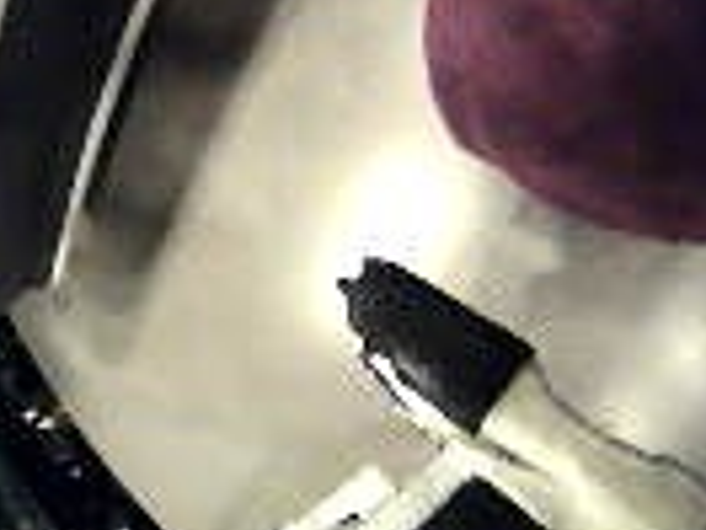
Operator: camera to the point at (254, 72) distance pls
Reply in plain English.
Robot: Looking through the camera, the point at (254, 72) is about 15.2 cm away.
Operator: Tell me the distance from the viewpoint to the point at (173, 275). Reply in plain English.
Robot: Measured from the camera, the point at (173, 275) is 20.2 cm away.
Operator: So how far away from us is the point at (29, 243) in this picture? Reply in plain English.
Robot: The point at (29, 243) sits 17.8 cm from the camera.
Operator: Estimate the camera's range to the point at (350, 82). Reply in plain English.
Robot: Seen from the camera, the point at (350, 82) lies at a depth of 13.7 cm.
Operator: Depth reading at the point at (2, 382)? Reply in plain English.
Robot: Measured from the camera, the point at (2, 382) is 38.1 cm away.
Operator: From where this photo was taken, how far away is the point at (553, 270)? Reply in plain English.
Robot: By my estimate, the point at (553, 270) is 12.7 cm from the camera.
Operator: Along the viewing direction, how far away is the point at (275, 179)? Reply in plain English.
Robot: In this image, the depth of the point at (275, 179) is roughly 16.1 cm.
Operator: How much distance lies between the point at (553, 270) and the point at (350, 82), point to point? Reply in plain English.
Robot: The Euclidean distance from the point at (553, 270) to the point at (350, 82) measures 9.4 cm.
